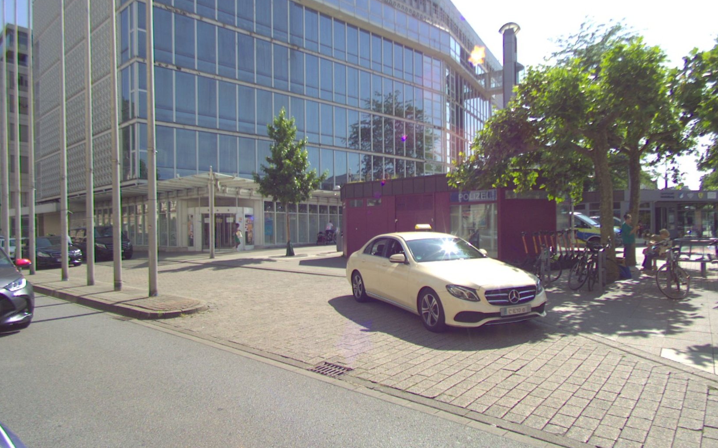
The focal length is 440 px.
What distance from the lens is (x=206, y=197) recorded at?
85.9ft

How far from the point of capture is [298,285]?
39.8 ft

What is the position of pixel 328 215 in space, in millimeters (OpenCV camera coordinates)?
(-2588, -726, 36458)

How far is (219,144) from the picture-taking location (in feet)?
113

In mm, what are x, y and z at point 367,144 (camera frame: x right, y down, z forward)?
(859, -7983, 44978)

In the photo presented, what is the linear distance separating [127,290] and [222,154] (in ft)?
82.9

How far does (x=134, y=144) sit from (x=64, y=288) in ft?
69.7

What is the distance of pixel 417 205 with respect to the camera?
56.5 ft

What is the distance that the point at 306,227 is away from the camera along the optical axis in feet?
112

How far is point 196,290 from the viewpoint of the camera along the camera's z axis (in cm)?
1146

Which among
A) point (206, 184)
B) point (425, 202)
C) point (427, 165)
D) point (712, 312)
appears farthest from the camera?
point (427, 165)

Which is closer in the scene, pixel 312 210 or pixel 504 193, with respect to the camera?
pixel 504 193

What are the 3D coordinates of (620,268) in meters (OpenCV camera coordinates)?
(5.92, 0.98, 9.93)

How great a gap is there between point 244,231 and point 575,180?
19.6 meters

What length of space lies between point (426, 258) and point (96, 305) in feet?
23.0

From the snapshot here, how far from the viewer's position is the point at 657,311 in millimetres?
7181

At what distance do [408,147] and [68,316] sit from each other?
43.8 m

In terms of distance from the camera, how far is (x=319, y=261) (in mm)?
18967

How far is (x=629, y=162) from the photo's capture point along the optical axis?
14527 millimetres

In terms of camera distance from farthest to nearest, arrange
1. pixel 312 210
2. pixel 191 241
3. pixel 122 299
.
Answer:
pixel 312 210 > pixel 191 241 > pixel 122 299

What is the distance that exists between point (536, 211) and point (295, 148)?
11872 mm

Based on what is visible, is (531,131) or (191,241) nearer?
(531,131)

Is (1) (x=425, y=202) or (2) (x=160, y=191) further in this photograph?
(2) (x=160, y=191)
